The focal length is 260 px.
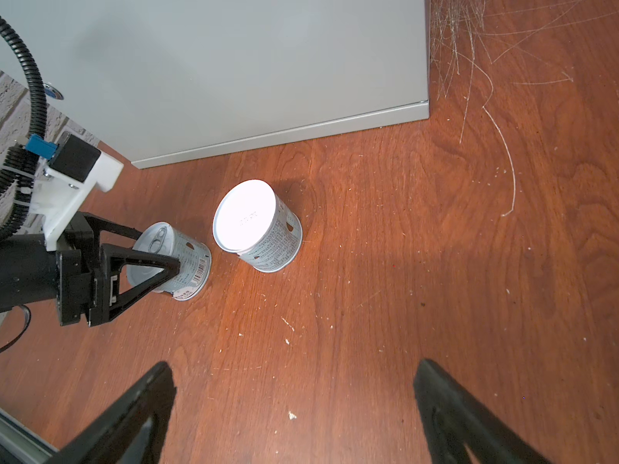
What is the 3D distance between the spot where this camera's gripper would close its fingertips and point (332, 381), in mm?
150

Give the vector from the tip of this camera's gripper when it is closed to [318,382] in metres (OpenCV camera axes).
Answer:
(0.014, 0.073, 0.133)

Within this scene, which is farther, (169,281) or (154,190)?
(154,190)

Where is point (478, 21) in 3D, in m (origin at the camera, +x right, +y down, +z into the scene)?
(0.196, -0.232, 0.314)

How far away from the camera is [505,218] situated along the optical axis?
0.22 m

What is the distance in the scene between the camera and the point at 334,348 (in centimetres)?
23.5

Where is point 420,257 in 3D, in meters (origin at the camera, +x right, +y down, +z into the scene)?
(0.096, 0.021, 0.237)

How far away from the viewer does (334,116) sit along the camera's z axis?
1.016ft

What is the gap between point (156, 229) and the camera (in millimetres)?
307

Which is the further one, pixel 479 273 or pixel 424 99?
pixel 424 99

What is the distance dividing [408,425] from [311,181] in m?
0.24

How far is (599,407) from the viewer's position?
0.548 feet

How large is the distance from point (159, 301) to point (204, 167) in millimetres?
208

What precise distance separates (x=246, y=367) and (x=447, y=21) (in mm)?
448

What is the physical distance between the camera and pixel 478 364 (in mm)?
194

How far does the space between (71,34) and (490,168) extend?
451mm

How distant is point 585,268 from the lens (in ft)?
0.63

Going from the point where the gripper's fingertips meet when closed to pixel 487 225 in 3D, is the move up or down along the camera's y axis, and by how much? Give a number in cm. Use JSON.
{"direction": "up", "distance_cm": 5.4}

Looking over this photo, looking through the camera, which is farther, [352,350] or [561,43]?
[561,43]

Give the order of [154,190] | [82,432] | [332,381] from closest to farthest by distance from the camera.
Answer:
[82,432] → [332,381] → [154,190]

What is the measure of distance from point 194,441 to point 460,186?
1.114 feet

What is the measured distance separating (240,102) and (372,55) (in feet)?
0.53

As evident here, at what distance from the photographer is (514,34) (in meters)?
0.29

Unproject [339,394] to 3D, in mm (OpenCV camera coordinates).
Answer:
(24, 125, 219)

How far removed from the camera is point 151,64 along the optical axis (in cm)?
28.5

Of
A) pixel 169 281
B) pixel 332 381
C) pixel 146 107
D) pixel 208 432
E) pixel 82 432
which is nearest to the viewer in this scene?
pixel 82 432

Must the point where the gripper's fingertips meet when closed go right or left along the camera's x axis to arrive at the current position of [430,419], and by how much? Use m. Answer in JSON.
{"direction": "right", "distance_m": 0.047}
